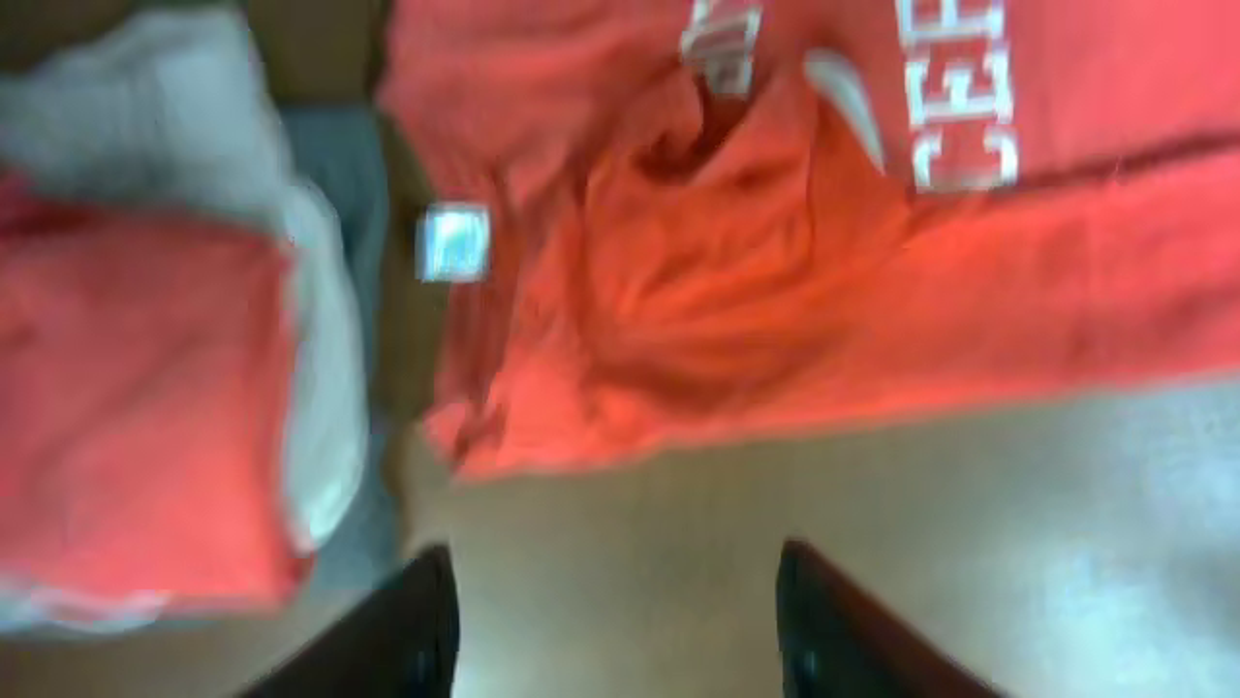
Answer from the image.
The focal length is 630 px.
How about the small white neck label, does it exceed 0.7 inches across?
yes

